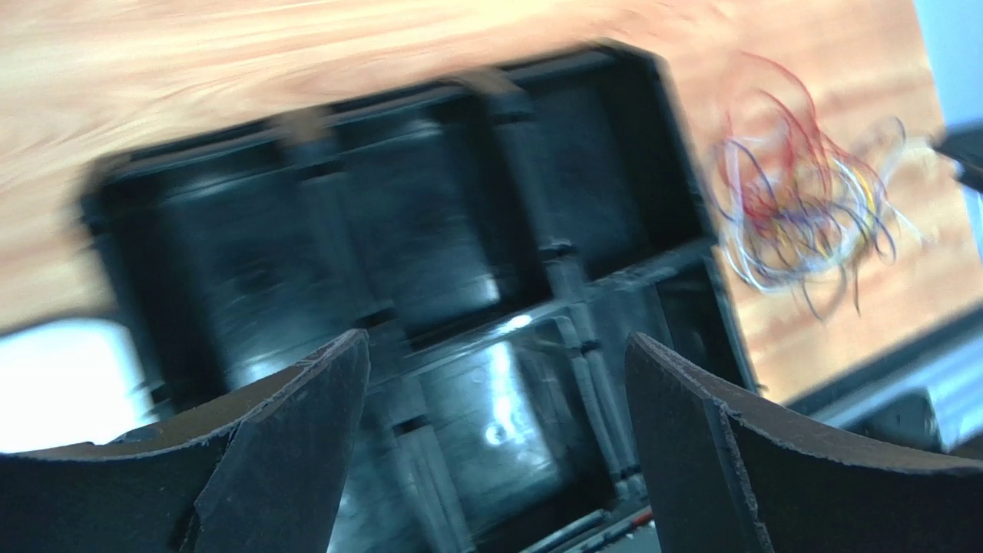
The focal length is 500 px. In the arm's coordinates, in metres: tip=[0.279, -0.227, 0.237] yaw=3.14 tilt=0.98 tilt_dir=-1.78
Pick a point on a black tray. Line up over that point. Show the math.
Black tray: at (345, 231)
Where the gripper would land: (407, 328)
Error right in the image ≈ -0.045 m
Error up in the image ≈ 0.056 m
Image right, in the arm's axes = (cos(yaw), sin(yaw)) = (cos(3.14), sin(3.14)) = (-1.000, 0.002)
Image up, in the arm's axes = (-sin(yaw), cos(yaw)) = (-0.002, -1.000)
Move = error right · image right + error up · image up = -0.045 · (-1.000, 0.002) + 0.056 · (-0.002, -1.000) = (0.045, -0.056) m
Goal = tip + move = (0.279, -0.227) + (0.045, -0.056) = (0.324, -0.283) m
Length of the move = √(0.045² + (-0.056)²) = 0.072 m
Lined up before moving (within 0.02 m)? 0.072 ≥ 0.02, so no
